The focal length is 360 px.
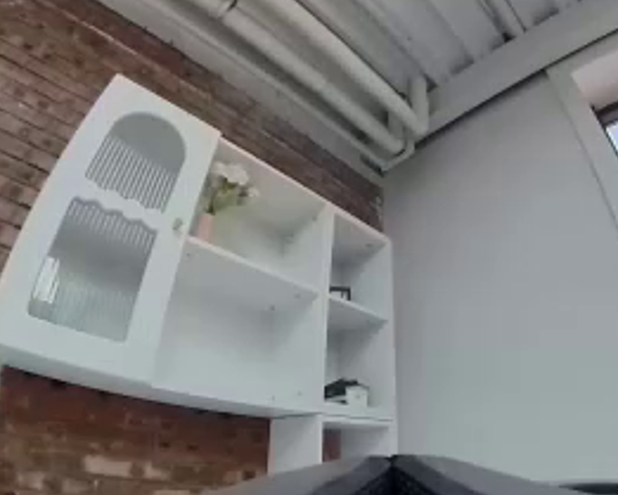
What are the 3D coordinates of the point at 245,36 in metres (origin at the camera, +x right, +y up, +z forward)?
(-0.273, 0.819, 1.331)

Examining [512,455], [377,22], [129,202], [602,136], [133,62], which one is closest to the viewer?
[129,202]

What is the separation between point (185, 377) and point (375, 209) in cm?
133.3

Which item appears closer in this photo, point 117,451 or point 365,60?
point 117,451

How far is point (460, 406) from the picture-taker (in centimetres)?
113.6

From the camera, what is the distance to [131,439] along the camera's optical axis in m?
0.85

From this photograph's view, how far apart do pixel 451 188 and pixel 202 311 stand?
1219 millimetres

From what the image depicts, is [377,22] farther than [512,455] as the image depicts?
Yes

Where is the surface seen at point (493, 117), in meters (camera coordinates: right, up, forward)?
(0.883, 0.664, 1.566)

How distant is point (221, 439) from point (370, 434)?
1.512 feet

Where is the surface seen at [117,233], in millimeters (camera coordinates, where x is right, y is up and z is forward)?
(-396, 32, 728)

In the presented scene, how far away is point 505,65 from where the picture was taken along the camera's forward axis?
1.50m

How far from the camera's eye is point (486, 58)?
1619 millimetres

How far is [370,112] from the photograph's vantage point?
67.92 inches

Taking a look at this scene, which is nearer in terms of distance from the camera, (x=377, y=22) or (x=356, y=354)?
(x=356, y=354)

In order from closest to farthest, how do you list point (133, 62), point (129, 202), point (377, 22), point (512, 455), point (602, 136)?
1. point (129, 202)
2. point (512, 455)
3. point (602, 136)
4. point (133, 62)
5. point (377, 22)

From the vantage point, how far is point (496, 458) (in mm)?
954

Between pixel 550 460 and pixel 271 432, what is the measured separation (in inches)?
33.82

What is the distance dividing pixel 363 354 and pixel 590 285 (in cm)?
81.1

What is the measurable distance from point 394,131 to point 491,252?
0.80 m

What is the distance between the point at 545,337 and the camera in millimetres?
990

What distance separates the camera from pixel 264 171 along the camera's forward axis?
107.9 centimetres

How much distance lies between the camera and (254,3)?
130.4 cm
